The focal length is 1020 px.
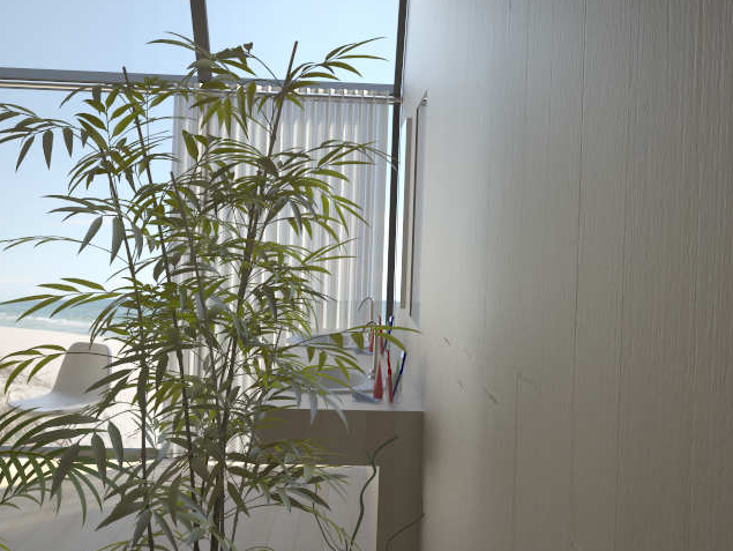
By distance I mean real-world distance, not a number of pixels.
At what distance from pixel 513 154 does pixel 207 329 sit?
0.76 metres

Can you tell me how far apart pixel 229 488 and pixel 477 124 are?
2.80 ft

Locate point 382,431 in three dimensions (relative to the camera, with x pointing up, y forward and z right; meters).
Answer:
(-0.49, 3.27, 0.05)

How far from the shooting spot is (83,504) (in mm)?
2071

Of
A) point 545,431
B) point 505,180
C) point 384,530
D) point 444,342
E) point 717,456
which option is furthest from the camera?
point 384,530

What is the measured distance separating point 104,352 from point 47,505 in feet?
2.90

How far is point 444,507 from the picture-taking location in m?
2.44

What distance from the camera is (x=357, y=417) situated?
10.7 ft

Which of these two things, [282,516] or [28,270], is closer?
[282,516]

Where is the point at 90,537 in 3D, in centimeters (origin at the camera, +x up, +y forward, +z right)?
(-110, 446, -116)

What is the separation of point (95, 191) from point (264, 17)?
3733mm

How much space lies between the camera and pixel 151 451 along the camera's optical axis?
7.31ft

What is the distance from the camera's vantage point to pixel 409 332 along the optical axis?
13.9ft

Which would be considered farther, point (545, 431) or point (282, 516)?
point (282, 516)

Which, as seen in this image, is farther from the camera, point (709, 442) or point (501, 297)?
point (501, 297)

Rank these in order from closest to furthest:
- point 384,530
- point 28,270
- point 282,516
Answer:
1. point 384,530
2. point 282,516
3. point 28,270

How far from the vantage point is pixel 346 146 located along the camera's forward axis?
83.8 inches

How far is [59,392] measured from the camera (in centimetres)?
557

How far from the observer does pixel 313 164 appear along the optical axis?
18.7ft

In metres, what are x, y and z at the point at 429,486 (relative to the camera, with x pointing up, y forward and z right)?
(-0.59, 2.91, 0.18)

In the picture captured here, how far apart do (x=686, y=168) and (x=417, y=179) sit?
3391 millimetres

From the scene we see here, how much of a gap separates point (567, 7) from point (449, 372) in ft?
4.58

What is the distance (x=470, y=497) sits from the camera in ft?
6.37
